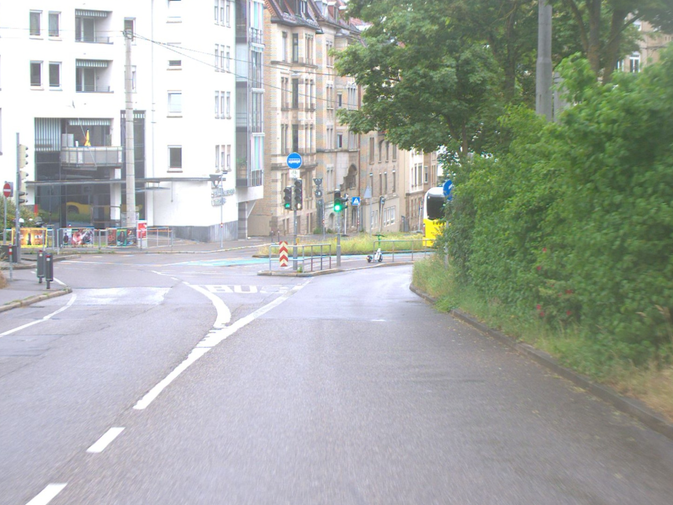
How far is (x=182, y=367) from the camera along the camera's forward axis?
1907cm

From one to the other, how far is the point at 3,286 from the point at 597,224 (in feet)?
81.5

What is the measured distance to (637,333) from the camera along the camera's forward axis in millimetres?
14828

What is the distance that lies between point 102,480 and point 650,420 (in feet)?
16.4

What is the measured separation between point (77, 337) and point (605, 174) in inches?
452

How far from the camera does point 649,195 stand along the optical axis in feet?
49.0

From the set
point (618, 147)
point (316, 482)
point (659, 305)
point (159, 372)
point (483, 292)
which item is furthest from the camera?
point (483, 292)

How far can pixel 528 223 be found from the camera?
2343 cm

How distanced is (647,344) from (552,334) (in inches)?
251

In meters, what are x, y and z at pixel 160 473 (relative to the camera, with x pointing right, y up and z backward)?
(-1.17, -1.47, -10.63)

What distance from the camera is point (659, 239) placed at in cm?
1463

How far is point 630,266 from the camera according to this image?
1553 cm

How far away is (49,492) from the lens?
9.88 metres

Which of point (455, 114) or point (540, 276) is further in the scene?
point (455, 114)

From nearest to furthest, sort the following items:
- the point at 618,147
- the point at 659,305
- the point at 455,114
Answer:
the point at 659,305 → the point at 618,147 → the point at 455,114

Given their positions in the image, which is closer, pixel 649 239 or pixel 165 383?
pixel 649 239

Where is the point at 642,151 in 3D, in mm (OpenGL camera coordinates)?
(2867, 938, -14910)

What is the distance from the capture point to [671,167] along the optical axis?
15011mm

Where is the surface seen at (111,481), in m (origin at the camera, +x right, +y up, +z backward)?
(-1.45, -1.47, -10.26)

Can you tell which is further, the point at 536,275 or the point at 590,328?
the point at 536,275

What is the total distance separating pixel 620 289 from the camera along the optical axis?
15.3 meters

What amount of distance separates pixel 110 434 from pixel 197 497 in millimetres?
3208

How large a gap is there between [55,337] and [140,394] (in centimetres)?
916
